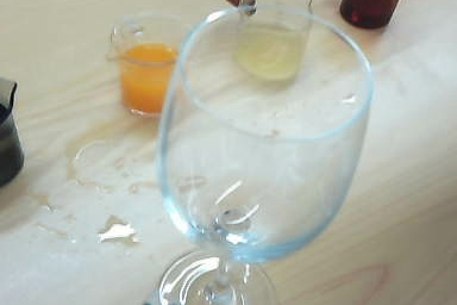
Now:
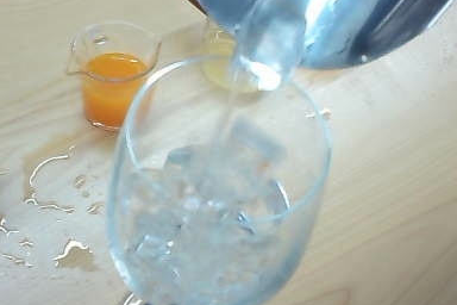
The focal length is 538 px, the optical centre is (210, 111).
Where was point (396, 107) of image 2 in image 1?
[429, 94]
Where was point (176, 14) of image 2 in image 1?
[208, 11]
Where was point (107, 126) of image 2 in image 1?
[145, 113]
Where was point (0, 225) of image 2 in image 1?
[45, 204]
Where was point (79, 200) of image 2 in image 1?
[119, 181]
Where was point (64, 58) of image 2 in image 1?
[103, 51]
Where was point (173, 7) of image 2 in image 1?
[206, 3]
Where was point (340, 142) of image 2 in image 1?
[373, 127]
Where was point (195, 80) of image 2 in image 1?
[229, 68]
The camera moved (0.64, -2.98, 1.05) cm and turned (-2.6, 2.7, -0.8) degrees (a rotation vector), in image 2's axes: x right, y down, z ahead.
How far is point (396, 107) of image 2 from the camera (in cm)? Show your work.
Match in image 1: (429, 94)
Lens distortion: small
With the camera's turn undone = (429, 94) rotated by (2.6, -2.7, 0.8) degrees = (401, 73)
Parallax in y = 73 - 107 = -34 px
Pixels from centre = 73 - 111 = -38 px
Depth = (focal length * move down - pixels from centre * move ahead) / parallax = (538 * (-2.98) - (-38) * 1.05) / (-34) = (-1603.24 - (-39.9)) / (-34) = -1563.34 / (-34) = 46.0 cm
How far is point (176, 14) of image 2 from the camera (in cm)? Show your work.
Match in image 1: (208, 11)
Lens distortion: small
With the camera's turn undone = (208, 11) rotated by (2.6, -2.7, 0.8) degrees = (184, -15)
Parallax in y = -15 - 14 = -29 px
Pixels from centre = -15 - 111 = -126 px
Depth = (focal length * move down - pixels from centre * move ahead) / parallax = (538 * (-2.98) - (-126) * 1.05) / (-29) = (-1603.24 - (-132.3)) / (-29) = -1470.94 / (-29) = 50.7 cm
